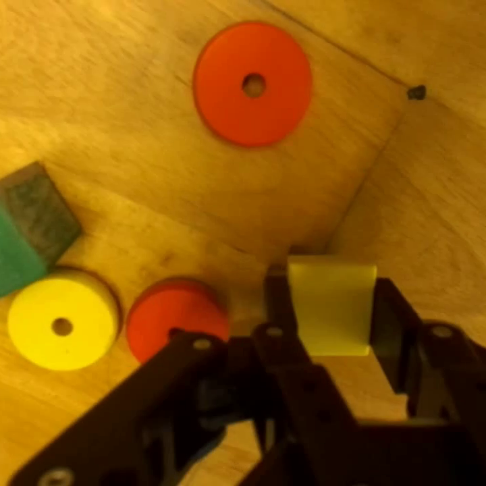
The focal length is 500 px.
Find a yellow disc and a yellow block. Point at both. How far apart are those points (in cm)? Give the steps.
Yellow disc: pixel (63, 314), depth ~ 17.6 cm
Yellow block: pixel (330, 281), depth ~ 15.8 cm
Gap across the image ~ 9.2 cm
Depth gap = 17.6 - 15.8 = 1.8 cm
Total distance = sqrt(gap across the image**2 + depth gap**2) = sqrt(9.2**2 + 1.8**2) = 9.4 cm
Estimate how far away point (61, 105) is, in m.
0.160
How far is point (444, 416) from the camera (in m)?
0.101
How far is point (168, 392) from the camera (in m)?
0.101
